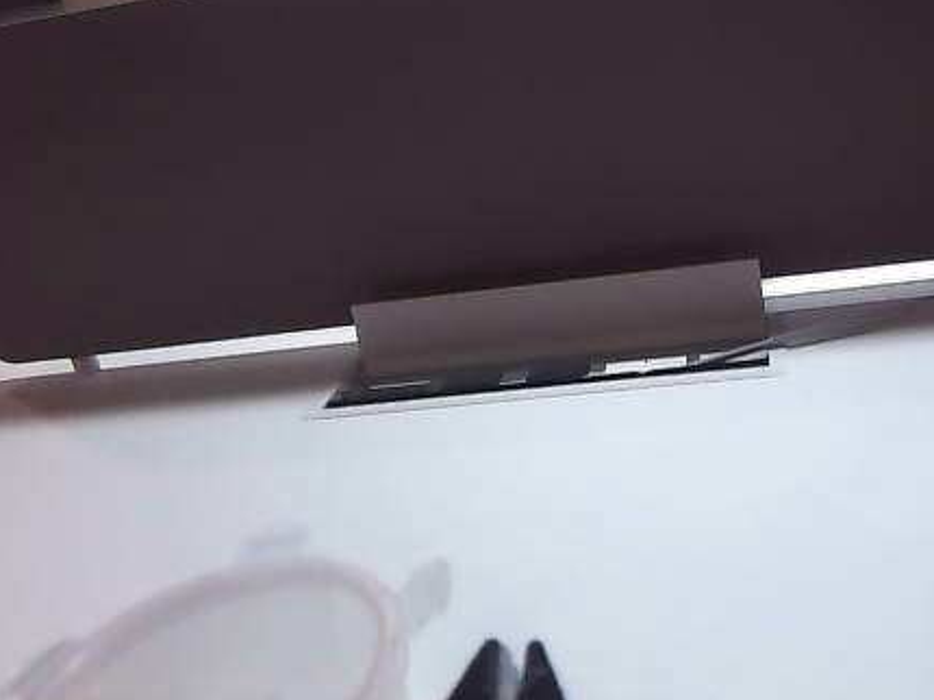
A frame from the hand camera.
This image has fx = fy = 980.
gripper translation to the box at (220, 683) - 16 centimetres left, then 31 centimetres down, then 21 centimetres forward
